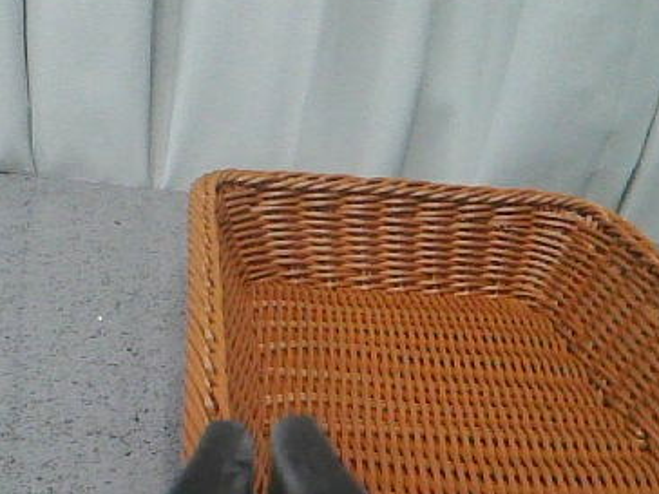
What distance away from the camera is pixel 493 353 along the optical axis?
457 millimetres

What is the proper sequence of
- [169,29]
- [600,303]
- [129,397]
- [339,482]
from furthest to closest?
[169,29] > [600,303] > [129,397] > [339,482]

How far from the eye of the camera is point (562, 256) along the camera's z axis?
0.517m

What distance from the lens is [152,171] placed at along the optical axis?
63.1 centimetres

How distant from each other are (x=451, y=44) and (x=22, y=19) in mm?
288

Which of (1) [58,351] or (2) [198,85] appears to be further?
(2) [198,85]

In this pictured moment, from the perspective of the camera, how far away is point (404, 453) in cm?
37.2

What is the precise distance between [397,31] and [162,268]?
22.9cm

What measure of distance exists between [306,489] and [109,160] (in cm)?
55.3

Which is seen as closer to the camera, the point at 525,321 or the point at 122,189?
the point at 525,321

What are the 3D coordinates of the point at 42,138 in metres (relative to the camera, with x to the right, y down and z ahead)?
(-0.196, -0.074, 0.600)

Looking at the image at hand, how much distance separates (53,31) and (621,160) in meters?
0.397

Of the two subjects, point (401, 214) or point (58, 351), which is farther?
point (401, 214)

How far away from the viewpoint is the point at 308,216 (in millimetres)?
496

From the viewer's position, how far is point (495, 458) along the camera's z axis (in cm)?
37.9

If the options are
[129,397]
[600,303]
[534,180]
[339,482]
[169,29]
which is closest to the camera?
[339,482]

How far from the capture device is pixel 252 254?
48.9 centimetres

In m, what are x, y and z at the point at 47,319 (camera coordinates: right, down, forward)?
(-0.143, 0.037, 0.444)

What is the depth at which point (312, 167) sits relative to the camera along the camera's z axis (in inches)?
24.97

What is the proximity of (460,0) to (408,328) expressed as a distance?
26.3 cm

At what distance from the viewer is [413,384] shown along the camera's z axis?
1.381 feet

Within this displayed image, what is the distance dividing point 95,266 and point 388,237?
6.64 inches

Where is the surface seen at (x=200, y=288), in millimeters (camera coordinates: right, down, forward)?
(-53, 17, 360)
